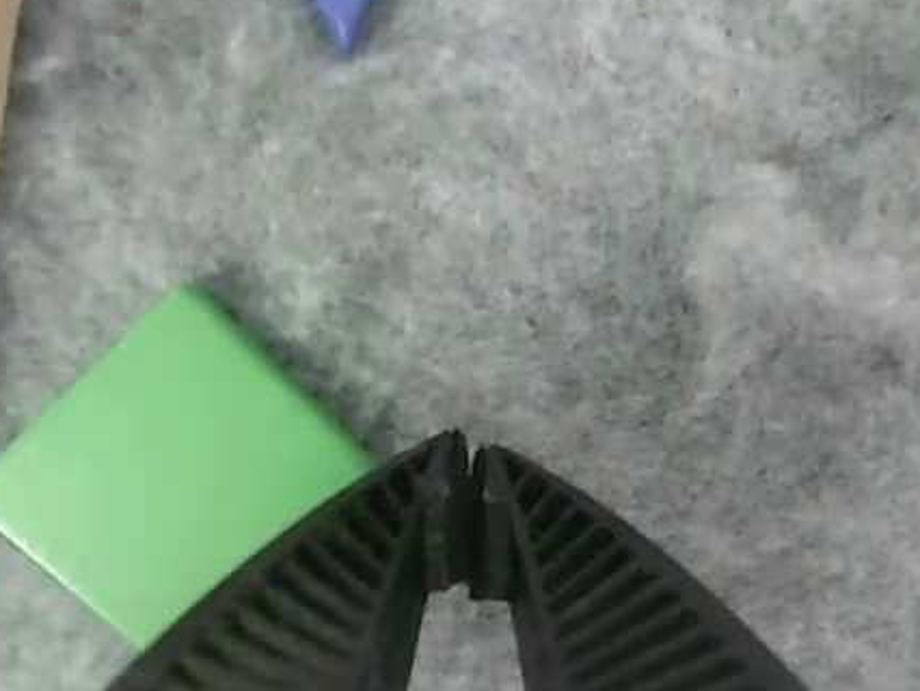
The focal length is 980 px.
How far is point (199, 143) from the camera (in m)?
0.124
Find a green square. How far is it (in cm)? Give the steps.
Position in the image: (158, 489)
Edge pixels: (58, 580), (279, 370)
Size in the image = sqrt((279 - 58)^2 + (580 - 370)^2) = 305 px
Real size ≈ 3.4 cm
Depth = focal length * real size / size in the image = 980 * 3.4 / 305 = 10.9 cm
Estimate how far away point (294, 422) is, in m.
0.115
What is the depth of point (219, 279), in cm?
12.5
